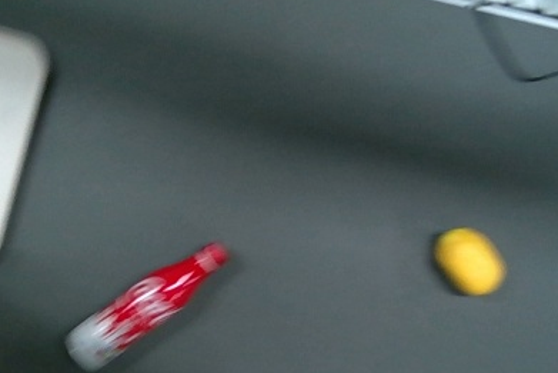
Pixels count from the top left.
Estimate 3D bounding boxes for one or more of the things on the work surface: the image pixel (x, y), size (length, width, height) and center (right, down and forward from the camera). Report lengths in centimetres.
1. red soda bottle: [156, 297], [19.9, 5.0, 4.7], [-14.1, 12.8, 60.3] cm
2. yellow lemon: [468, 259], [8.2, 7.3, 4.6], [21.8, 8.1, 61.2] cm

